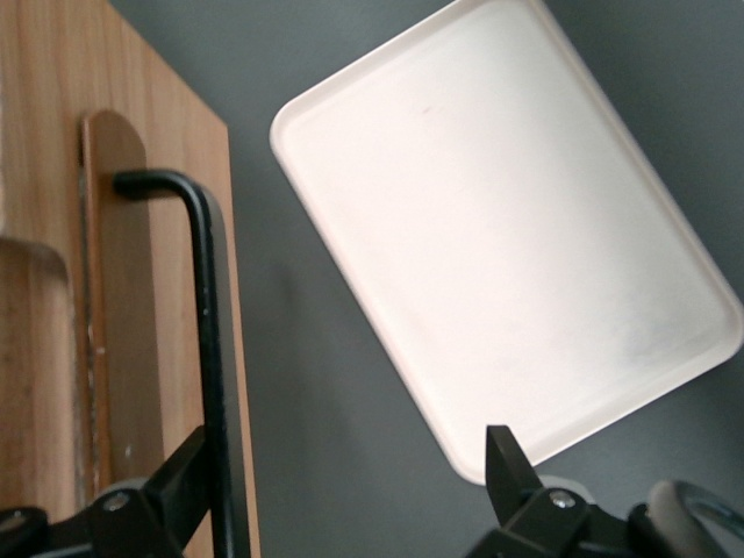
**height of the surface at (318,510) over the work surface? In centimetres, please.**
Its height is 0.0 centimetres.

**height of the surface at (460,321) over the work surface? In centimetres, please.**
Its height is 0.0 centimetres.

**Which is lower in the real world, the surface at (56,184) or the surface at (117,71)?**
It's the surface at (117,71).

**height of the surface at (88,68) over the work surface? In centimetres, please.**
It's 24.5 centimetres up.

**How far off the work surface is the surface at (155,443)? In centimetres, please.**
Its height is 24.2 centimetres.

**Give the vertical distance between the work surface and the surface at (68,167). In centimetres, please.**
Its height is 26.1 centimetres.

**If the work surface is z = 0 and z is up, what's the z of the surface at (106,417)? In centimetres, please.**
Its height is 26.6 centimetres.

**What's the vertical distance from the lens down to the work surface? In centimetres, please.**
The camera is at 39.7 centimetres.

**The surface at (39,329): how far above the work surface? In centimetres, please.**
Its height is 26.6 centimetres.

